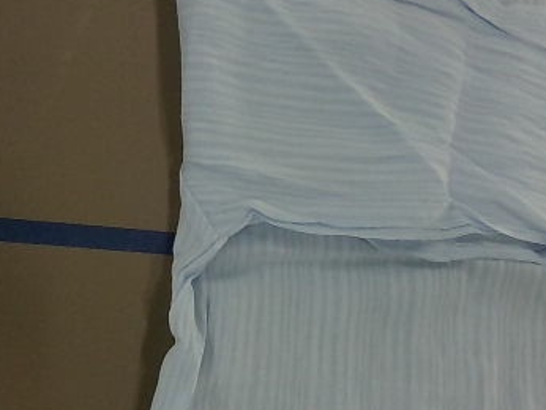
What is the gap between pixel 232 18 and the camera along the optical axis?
34.6 centimetres

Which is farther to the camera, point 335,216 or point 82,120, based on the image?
point 335,216

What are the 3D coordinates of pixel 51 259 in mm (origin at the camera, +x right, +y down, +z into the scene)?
(-90, 22, 290)

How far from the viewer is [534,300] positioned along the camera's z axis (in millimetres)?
349

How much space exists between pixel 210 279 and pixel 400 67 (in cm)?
14.3

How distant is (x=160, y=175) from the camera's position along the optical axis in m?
0.314

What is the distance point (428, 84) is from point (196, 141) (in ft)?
0.396

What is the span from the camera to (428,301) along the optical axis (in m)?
0.333

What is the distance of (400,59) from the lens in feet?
1.203

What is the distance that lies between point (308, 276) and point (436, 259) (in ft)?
0.201

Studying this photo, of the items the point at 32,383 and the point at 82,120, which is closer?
the point at 32,383

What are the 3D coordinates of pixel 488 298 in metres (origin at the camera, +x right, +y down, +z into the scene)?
(0.096, 0.043, 0.342)

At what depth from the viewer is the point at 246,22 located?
348 millimetres

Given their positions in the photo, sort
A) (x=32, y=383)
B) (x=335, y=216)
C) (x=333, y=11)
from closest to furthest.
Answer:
(x=32, y=383), (x=335, y=216), (x=333, y=11)

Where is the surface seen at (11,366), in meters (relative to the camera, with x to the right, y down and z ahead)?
(-0.101, 0.063, 0.273)

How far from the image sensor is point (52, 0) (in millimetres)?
322

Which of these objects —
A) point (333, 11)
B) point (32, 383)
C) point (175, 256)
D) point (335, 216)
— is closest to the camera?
point (32, 383)

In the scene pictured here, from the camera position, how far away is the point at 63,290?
11.33 inches

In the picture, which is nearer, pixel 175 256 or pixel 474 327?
pixel 175 256

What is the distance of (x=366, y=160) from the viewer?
345 mm

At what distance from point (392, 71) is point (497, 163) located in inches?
2.62

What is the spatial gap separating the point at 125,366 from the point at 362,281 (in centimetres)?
11.0

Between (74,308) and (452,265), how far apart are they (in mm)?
169
